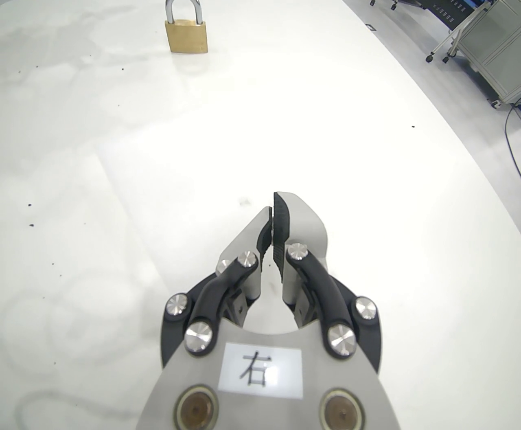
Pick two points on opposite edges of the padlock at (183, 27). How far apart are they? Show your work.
Actual size ~ 4.6 cm
Endpoints: (165, 27), (206, 27)
Size in pixels = 206 - 165 = 41 px
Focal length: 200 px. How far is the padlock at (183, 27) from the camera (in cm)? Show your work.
Depth = focal length * actual size / size in pixels = 200 * 4.6 / 41 = 22.4 cm
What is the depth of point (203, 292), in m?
0.070
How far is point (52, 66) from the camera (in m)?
0.205
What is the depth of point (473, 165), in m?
0.251
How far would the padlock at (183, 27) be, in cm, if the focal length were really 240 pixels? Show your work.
Depth = focal length * actual size / size in pixels = 240 * 4.6 / 41 = 26.9 cm
